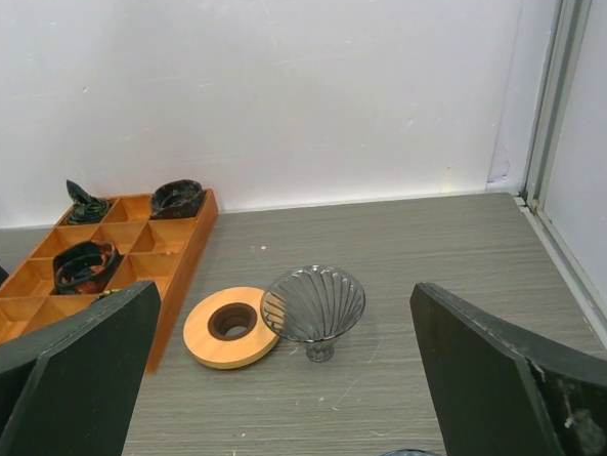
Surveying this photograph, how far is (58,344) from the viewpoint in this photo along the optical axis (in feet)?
0.287

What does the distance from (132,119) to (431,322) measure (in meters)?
0.700

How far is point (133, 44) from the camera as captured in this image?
653 millimetres

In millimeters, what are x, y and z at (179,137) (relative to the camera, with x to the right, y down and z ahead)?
(-206, -150, 734)

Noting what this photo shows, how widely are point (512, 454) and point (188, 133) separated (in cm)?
71.2

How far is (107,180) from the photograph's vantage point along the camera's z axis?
30.99 inches

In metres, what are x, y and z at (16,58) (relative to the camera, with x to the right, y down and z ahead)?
(-0.445, -0.262, 0.673)

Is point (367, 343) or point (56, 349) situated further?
point (367, 343)

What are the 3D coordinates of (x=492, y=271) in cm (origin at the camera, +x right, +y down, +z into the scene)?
(24.6, 5.6, 58.0)

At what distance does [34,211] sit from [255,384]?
61.8 cm

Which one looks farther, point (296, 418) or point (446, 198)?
point (446, 198)

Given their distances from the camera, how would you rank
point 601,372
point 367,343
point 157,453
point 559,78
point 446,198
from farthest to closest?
1. point 446,198
2. point 559,78
3. point 367,343
4. point 157,453
5. point 601,372

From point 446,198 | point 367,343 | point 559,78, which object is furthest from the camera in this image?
point 446,198

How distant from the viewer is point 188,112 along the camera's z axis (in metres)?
0.709

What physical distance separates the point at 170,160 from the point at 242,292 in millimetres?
314

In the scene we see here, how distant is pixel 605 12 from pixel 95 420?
0.662m

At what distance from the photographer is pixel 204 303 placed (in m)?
0.558

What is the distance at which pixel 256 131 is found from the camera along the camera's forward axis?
0.721 meters

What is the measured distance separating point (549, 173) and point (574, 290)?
23.2 centimetres

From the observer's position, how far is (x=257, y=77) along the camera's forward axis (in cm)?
67.3

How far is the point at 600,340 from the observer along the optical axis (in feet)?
1.557

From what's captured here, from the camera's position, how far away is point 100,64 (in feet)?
2.206

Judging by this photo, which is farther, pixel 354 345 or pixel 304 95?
pixel 304 95
